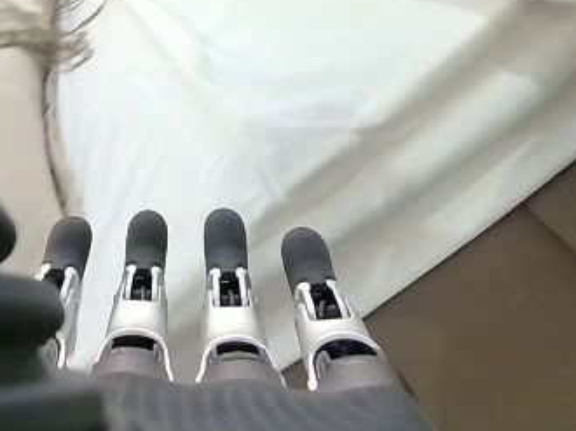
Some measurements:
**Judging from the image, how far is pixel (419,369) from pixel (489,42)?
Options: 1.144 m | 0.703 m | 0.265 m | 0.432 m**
0.265 m

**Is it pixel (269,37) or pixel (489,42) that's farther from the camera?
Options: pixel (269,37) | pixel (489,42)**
pixel (269,37)

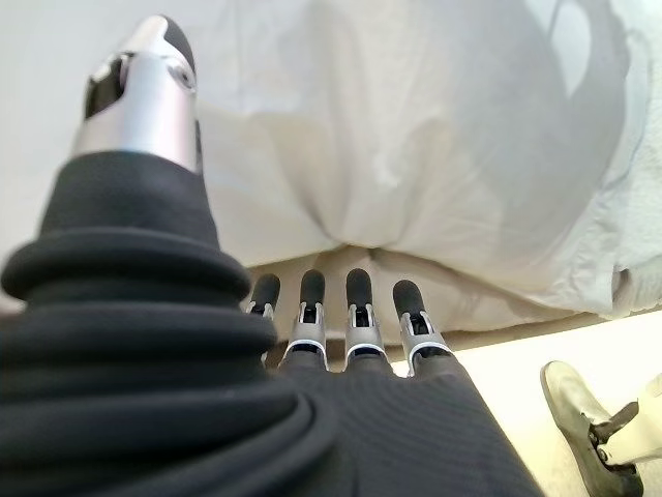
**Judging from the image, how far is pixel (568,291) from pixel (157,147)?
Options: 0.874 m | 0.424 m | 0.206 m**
0.424 m

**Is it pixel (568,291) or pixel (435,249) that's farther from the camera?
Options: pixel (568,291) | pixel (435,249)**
pixel (568,291)

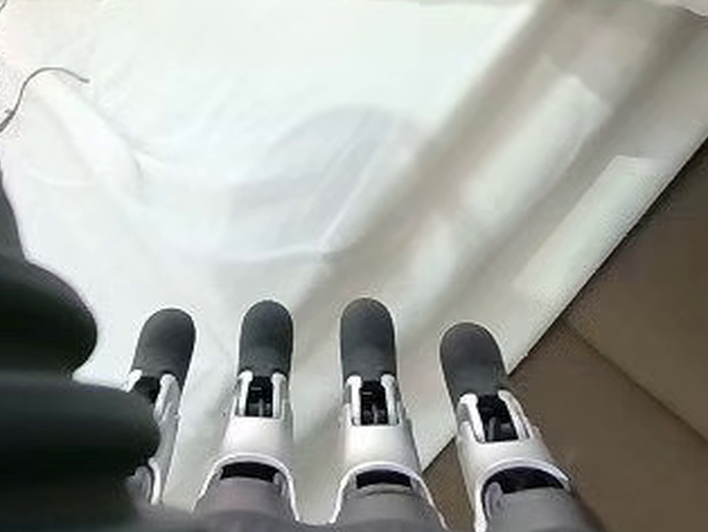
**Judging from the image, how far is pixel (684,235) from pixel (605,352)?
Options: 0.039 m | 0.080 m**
0.080 m

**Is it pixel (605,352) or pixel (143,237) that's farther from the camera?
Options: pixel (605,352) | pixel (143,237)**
pixel (143,237)

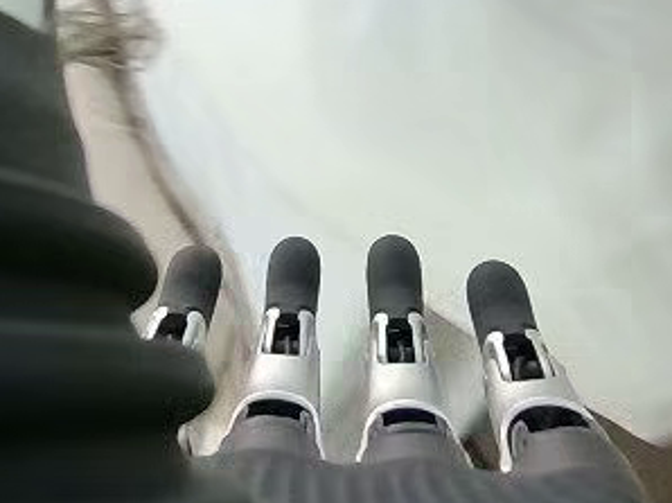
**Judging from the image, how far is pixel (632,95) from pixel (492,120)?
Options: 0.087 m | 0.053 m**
0.053 m

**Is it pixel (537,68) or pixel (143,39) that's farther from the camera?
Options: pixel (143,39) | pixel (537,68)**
pixel (143,39)

